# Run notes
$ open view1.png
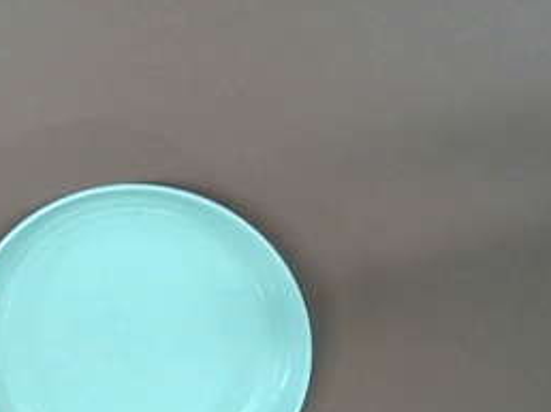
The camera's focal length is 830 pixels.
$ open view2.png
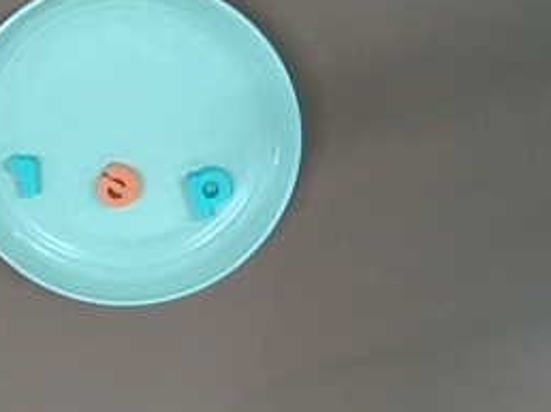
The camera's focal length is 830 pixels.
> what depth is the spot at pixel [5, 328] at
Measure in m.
The distance from the camera to the spot at pixel [5, 328] is 0.520 m.
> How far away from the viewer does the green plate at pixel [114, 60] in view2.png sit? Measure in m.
As far as I can tell, the green plate at pixel [114, 60] in view2.png is 0.462 m from the camera.
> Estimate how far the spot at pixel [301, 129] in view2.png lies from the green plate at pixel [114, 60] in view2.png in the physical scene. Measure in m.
The estimated distance from the spot at pixel [301, 129] in view2.png to the green plate at pixel [114, 60] in view2.png is 0.112 m.
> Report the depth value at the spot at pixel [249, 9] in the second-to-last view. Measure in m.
The spot at pixel [249, 9] in the second-to-last view sits 0.450 m from the camera.
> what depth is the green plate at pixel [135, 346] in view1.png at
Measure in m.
The camera is separated from the green plate at pixel [135, 346] in view1.png by 0.476 m.
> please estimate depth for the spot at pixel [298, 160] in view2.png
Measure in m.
The distance from the camera to the spot at pixel [298, 160] in view2.png is 0.484 m.
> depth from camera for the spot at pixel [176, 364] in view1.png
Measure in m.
The spot at pixel [176, 364] in view1.png has a depth from the camera of 0.482 m.
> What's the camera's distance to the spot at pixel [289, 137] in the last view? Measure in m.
The z-distance from the camera to the spot at pixel [289, 137] in the last view is 0.483 m.
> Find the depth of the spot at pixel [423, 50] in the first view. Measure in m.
The spot at pixel [423, 50] in the first view has a depth from the camera of 0.467 m.
